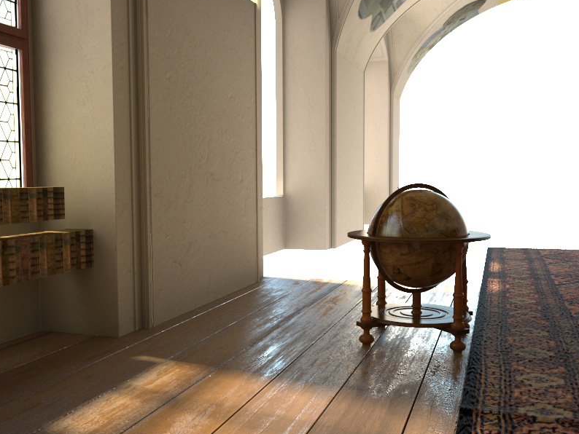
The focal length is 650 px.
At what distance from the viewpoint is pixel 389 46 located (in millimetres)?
20661

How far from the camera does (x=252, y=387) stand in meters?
4.62

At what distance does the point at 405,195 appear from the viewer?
5.86 m

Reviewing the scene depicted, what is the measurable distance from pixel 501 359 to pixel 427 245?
1086mm

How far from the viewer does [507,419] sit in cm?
396

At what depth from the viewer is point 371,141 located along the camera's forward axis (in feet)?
69.1

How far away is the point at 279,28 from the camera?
532 inches

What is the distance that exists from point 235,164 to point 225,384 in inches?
171

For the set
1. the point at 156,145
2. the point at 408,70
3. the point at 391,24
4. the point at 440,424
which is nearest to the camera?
the point at 440,424

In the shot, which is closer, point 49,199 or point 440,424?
point 440,424

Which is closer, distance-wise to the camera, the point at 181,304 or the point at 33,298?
the point at 33,298

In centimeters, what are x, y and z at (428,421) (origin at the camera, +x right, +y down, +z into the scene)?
(85, 125, 398)

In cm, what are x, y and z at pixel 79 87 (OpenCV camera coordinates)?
(-199, -123, 605)

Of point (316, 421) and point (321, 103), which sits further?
point (321, 103)

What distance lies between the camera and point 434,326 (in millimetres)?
5600

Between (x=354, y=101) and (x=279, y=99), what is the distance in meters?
2.65

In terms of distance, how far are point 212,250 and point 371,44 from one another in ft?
32.8

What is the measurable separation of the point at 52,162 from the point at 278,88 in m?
7.98

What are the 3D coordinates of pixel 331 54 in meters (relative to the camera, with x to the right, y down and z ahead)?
(0.88, -3.43, 13.71)

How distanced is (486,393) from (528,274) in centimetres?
596

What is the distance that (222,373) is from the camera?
4951 millimetres

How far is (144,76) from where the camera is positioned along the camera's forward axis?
20.7ft

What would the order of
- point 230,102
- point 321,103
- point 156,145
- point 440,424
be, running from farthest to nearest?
1. point 321,103
2. point 230,102
3. point 156,145
4. point 440,424
